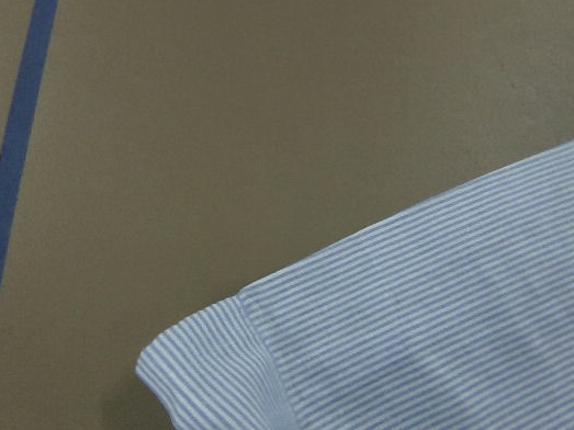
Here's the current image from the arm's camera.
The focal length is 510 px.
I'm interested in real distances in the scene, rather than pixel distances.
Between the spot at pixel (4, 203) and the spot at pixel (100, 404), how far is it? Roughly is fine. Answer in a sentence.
The distance separating the spot at pixel (100, 404) and the spot at pixel (4, 203) is roughly 83 mm.
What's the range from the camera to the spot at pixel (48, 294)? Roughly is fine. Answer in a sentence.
Looking through the camera, the spot at pixel (48, 294) is about 178 mm away.
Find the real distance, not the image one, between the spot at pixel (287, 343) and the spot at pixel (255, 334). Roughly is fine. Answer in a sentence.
Between the spot at pixel (287, 343) and the spot at pixel (255, 334), the distance is 11 mm.
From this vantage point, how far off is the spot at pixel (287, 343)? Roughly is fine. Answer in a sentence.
The spot at pixel (287, 343) has a depth from the camera of 174 mm.
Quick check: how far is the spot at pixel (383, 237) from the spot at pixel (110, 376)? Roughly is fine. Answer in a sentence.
distance from the spot at pixel (383, 237) to the spot at pixel (110, 376) is roughly 109 mm
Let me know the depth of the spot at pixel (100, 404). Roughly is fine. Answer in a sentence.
In camera coordinates, the spot at pixel (100, 404) has a depth of 166 mm.
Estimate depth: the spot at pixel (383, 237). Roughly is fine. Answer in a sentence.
Measured from the camera, the spot at pixel (383, 237) is 192 mm away.
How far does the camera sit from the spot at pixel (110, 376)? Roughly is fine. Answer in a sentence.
The distance between the lens and the spot at pixel (110, 376) is 169 mm.
